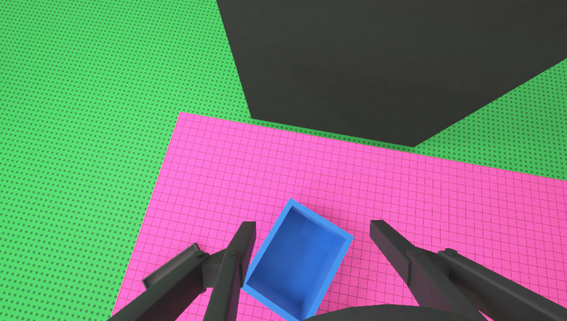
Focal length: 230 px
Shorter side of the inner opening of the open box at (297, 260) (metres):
0.09
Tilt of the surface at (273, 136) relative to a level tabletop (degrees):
0
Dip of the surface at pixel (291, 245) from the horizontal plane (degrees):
0
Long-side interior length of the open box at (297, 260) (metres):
0.12
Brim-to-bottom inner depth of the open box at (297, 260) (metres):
0.05
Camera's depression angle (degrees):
75
